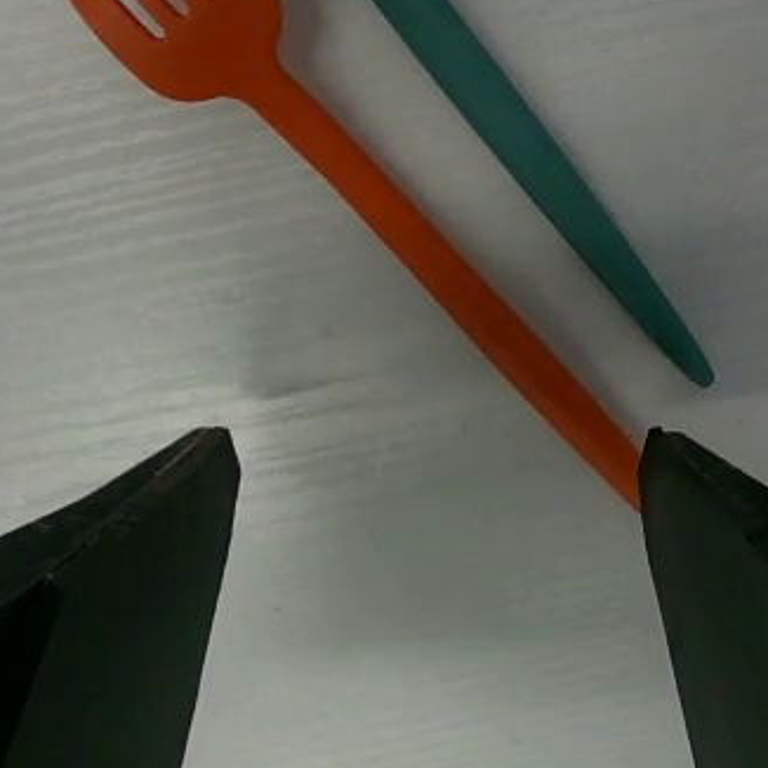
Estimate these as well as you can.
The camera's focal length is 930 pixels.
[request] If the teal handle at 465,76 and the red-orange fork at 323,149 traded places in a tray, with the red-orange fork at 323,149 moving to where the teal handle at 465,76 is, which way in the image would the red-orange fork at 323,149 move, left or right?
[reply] right
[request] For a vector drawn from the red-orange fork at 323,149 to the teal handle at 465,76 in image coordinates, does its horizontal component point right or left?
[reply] right
